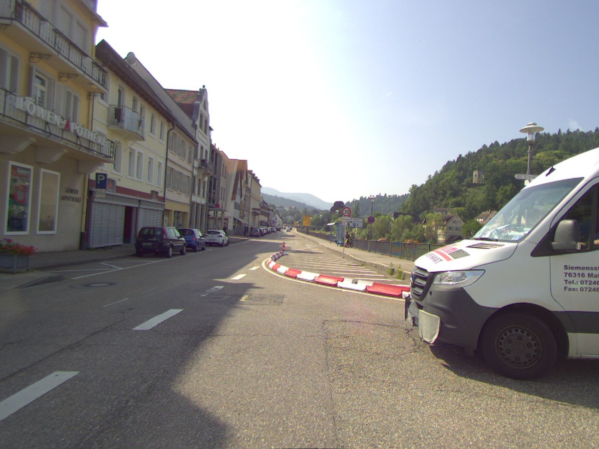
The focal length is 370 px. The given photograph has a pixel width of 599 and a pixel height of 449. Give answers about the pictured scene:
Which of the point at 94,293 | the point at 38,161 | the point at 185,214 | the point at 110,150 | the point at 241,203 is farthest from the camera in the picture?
the point at 241,203

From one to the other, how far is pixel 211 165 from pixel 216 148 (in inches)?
132

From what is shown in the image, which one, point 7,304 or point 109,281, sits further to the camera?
point 109,281

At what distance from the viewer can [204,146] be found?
42.8 metres

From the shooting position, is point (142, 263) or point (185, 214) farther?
point (185, 214)

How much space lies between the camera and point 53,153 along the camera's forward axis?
14.5m

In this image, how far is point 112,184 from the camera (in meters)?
21.0

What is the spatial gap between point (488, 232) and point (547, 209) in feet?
3.87

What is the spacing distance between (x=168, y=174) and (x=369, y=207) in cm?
1683

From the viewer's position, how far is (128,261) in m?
15.3

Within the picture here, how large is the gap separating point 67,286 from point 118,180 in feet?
46.7

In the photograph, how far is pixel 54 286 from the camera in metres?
9.00

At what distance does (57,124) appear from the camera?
43.7 ft

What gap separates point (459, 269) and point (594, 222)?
5.33 ft

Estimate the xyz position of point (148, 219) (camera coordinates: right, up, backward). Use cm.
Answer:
(-1069, 32, -2643)

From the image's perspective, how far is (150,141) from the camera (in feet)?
86.6

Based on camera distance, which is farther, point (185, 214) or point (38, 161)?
point (185, 214)

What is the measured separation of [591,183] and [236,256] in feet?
59.5

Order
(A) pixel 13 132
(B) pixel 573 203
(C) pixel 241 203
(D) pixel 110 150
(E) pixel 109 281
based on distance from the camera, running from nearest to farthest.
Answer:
(B) pixel 573 203
(E) pixel 109 281
(A) pixel 13 132
(D) pixel 110 150
(C) pixel 241 203

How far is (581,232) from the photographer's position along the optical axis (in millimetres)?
3429

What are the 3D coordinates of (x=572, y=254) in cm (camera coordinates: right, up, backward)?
(276, -29, -363)

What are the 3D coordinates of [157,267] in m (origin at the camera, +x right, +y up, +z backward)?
(-5.28, -1.53, -13.85)

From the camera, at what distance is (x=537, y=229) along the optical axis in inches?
151
